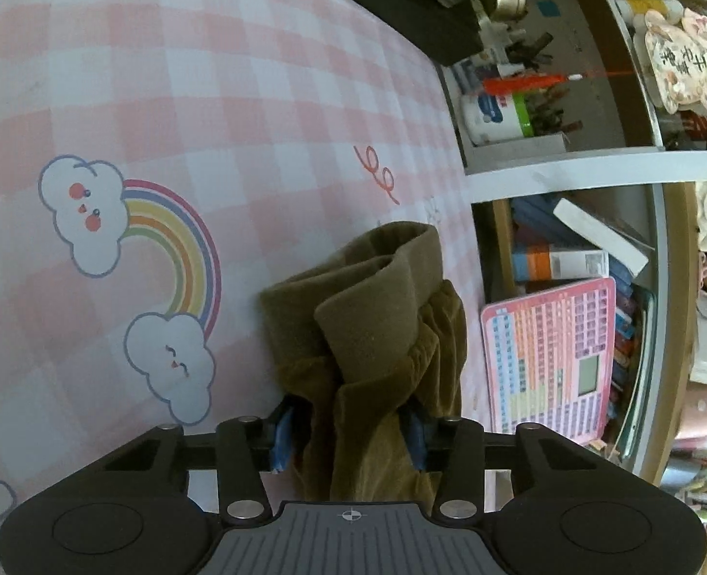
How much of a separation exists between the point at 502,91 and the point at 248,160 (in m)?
0.425

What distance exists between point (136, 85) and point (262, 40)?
0.084 m

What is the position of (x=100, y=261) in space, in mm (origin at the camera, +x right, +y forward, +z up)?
(-78, 92, 10)

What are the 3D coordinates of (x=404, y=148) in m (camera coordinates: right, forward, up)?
(0.043, 0.291, 0.118)

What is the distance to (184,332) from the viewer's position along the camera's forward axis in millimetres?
117

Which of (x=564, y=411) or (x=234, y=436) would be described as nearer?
(x=234, y=436)

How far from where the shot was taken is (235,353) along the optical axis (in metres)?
0.135

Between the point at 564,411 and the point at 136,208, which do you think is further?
the point at 564,411

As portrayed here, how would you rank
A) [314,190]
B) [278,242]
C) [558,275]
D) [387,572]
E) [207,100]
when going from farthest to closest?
[558,275] > [314,190] > [278,242] > [207,100] > [387,572]

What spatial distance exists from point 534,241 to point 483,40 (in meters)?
0.338

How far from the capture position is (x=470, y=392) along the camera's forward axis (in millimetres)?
402

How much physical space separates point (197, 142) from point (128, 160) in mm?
32

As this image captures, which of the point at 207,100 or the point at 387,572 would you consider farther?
the point at 207,100

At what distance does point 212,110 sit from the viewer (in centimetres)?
13.1

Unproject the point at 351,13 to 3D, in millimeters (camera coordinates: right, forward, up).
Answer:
(-2, 237, 227)

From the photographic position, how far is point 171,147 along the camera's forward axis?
115 millimetres

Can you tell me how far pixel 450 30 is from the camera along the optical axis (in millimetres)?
345

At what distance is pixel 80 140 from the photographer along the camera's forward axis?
0.278 ft

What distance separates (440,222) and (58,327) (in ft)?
1.073

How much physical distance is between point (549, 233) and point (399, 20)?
1.192 feet

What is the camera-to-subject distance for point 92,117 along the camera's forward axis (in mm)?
87

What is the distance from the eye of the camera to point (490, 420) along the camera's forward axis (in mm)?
488

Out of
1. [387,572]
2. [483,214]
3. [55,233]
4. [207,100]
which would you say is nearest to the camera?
[387,572]
